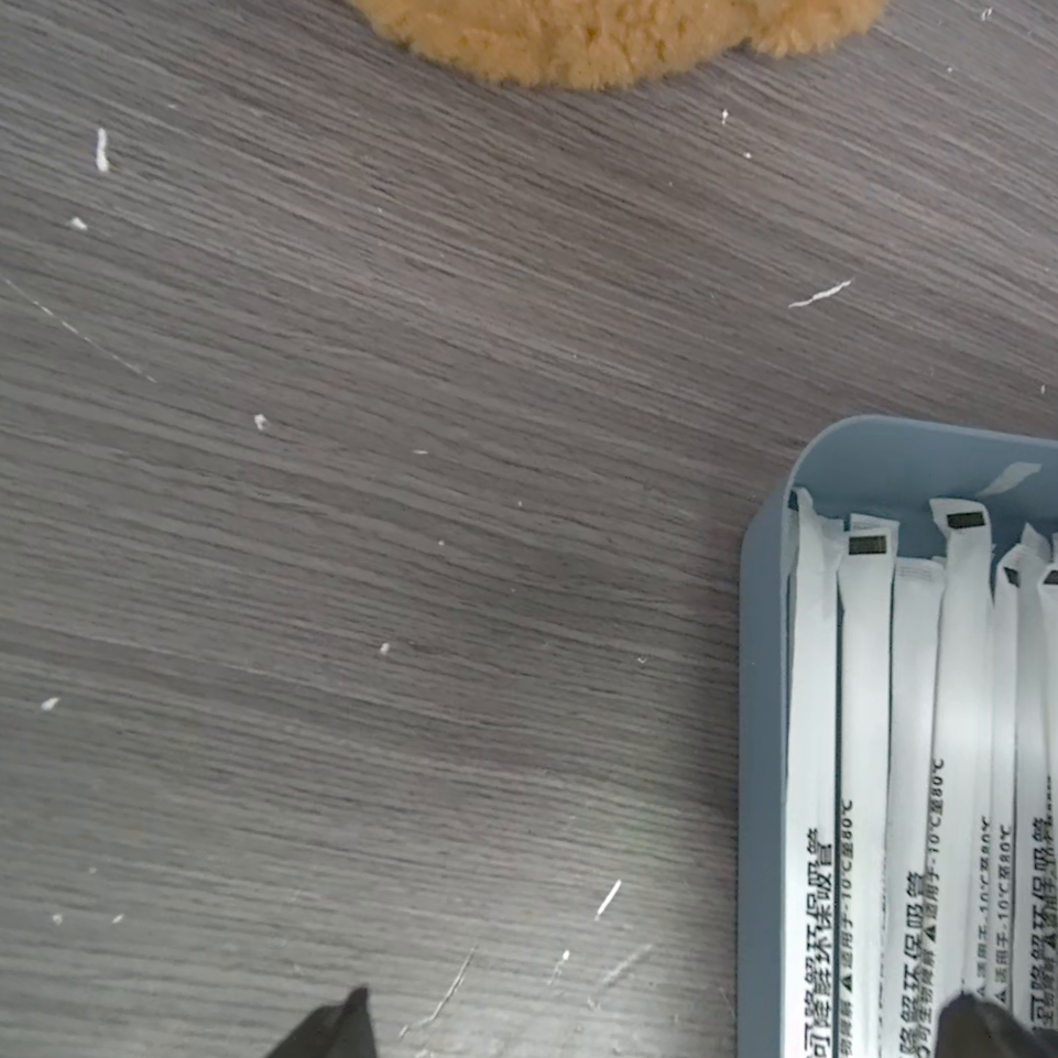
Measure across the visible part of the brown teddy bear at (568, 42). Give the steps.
True size: about 11.9 cm
Opposite edges: (401, 42), (835, 42)
Apparent size = 835 - 401 = 434 px
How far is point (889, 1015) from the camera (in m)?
0.20
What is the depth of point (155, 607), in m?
0.17
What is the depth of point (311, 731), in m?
0.17
